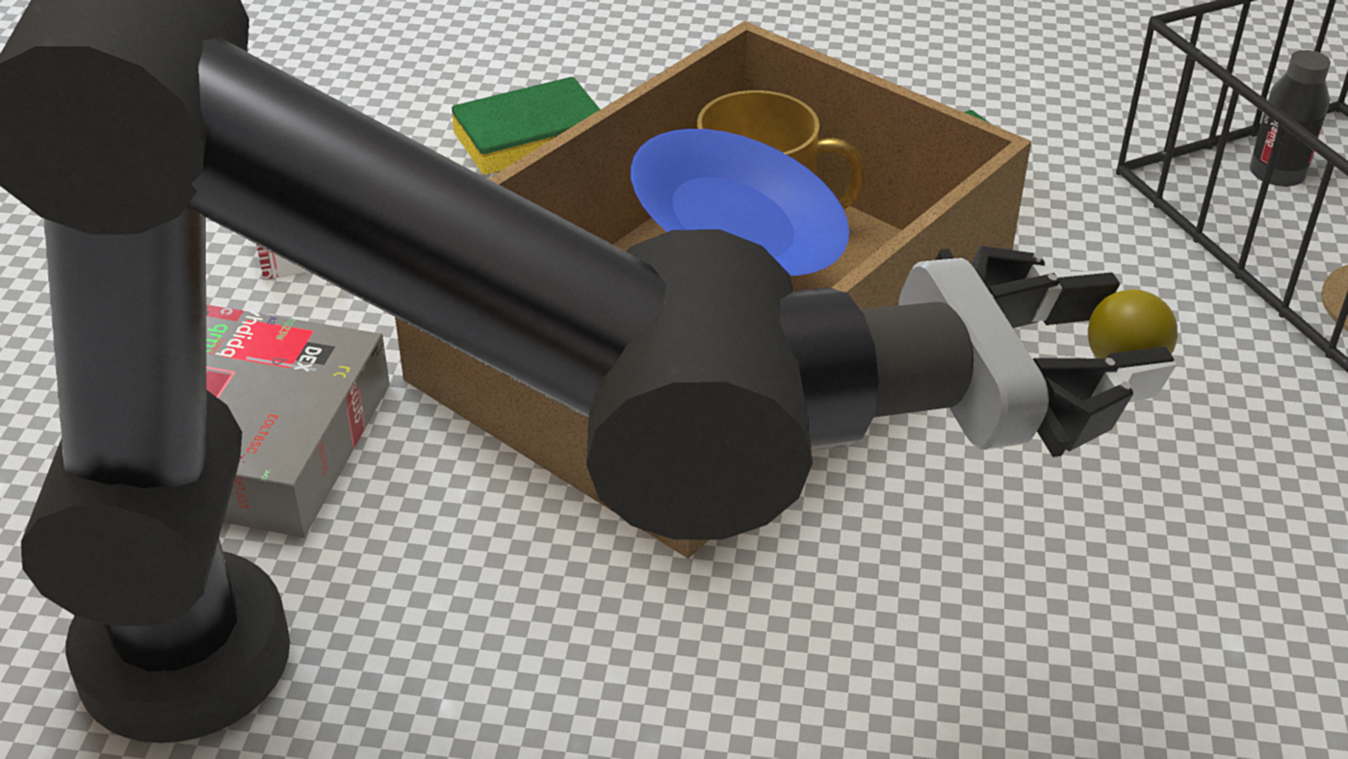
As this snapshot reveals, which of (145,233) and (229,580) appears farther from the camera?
(229,580)

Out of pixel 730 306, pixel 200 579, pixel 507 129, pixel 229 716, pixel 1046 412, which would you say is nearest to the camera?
pixel 730 306

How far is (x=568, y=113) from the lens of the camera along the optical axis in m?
1.381

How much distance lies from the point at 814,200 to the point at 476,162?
0.322 meters

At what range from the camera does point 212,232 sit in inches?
51.16

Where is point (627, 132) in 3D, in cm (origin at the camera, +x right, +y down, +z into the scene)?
(-3.5, -18.3, 123.5)

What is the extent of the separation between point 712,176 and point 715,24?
1.320 feet

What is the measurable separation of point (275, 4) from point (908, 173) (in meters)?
0.657

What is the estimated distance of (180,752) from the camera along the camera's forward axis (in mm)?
937

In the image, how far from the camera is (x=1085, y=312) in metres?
0.831

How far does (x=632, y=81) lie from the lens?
4.816 feet

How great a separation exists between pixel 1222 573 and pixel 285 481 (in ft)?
1.918

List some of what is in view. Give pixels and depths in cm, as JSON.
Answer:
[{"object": "plate", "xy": [740, 196], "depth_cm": 117.8}, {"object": "bottle", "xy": [1301, 105], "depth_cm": 130.5}]

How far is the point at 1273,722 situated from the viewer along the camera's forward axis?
956 mm

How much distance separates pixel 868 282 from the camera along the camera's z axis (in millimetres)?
1076

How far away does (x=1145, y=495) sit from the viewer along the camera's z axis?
1092mm

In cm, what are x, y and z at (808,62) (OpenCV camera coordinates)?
(10.3, -24.2, 127.5)

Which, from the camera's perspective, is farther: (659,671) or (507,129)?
(507,129)
